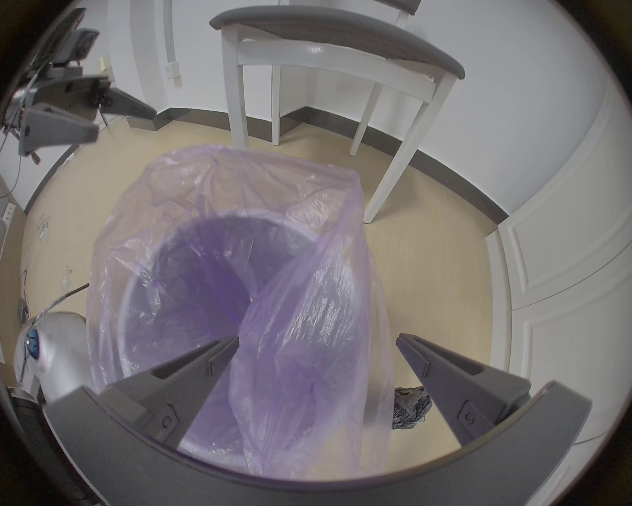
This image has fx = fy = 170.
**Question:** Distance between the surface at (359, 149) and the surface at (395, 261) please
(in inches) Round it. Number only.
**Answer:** 22

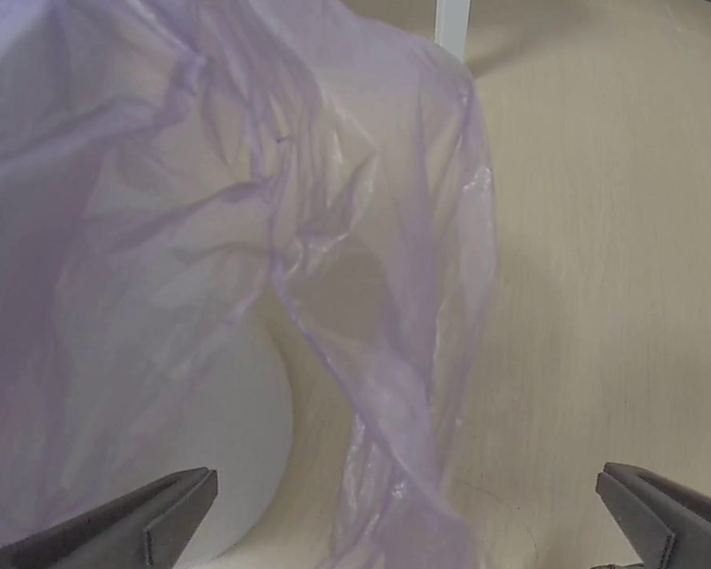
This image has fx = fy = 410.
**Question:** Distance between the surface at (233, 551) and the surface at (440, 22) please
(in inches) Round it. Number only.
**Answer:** 18

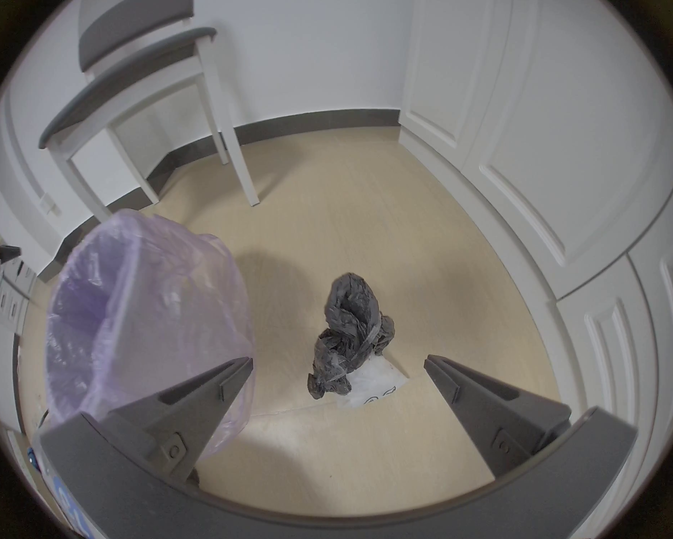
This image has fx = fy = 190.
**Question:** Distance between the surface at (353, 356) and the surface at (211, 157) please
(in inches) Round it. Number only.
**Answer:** 39

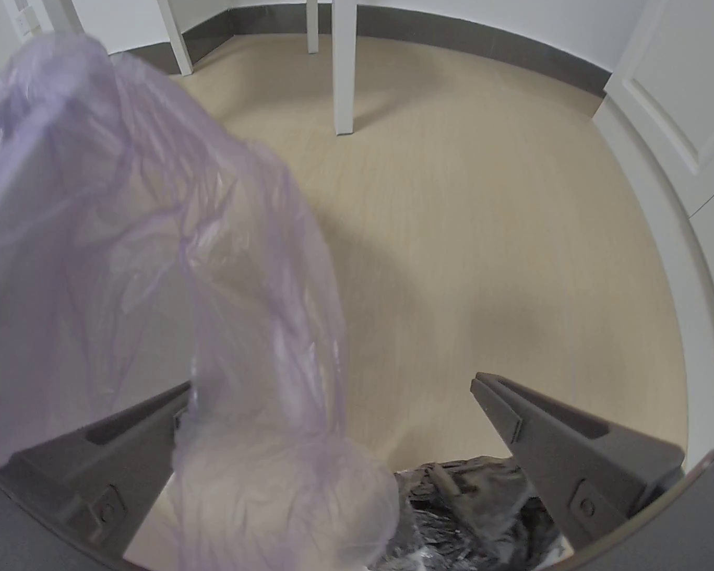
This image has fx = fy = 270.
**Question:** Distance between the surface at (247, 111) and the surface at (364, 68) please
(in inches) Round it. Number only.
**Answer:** 11

